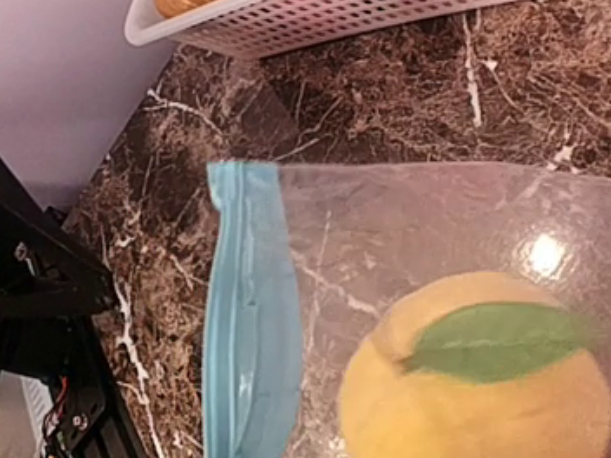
[request] I want to know how far the surface at <98, 221> is from the camera. Answer in cm. A rough figure will do. Return JSON.
[reply] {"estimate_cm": 58}
[request] Compute the depth of the surface at <278, 44> in camera coordinates. Answer in cm. A rough figure will do. Return JSON.
[reply] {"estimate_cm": 44}
[request] Quick one: depth of the surface at <115, 314>, in cm? A rough figure will do. Return JSON.
[reply] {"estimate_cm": 50}
[request] Looking at this photo, what's the depth of the surface at <190, 200>, in cm? A rough figure will do. Return JSON.
[reply] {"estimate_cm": 48}
[request] So how far away from us is the surface at <408, 49> in this picture, in cm? A rough figure will do. Return JSON.
[reply] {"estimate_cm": 39}
[request] Distance of the surface at <45, 281> from the lens, in cm? A rough figure will do. Return JSON.
[reply] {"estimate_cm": 19}
